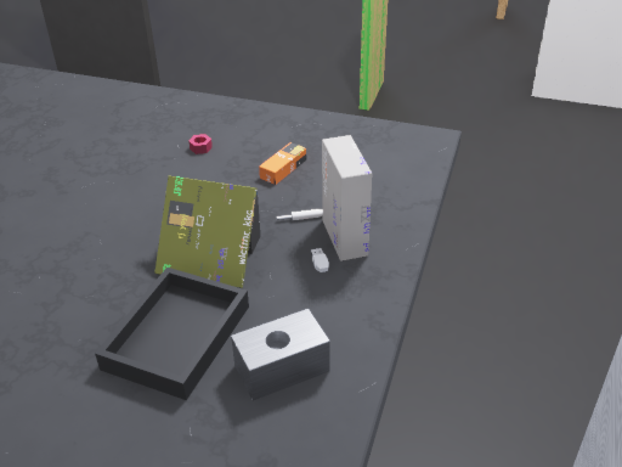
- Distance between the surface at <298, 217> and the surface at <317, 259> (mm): 80
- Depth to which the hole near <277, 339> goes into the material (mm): 14
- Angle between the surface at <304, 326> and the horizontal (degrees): 0
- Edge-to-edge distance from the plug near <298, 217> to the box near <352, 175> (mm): 4
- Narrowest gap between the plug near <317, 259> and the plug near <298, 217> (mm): 59
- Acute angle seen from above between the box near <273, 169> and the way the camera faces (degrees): 36
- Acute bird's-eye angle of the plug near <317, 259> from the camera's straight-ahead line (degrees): 14
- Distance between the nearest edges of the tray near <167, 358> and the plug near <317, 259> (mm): 87
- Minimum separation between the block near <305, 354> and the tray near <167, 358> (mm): 22
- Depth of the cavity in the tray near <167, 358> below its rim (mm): 17
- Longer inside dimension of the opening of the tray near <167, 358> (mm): 113
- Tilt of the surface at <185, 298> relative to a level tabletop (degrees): 0
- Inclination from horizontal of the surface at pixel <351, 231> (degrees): 90
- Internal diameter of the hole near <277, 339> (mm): 23
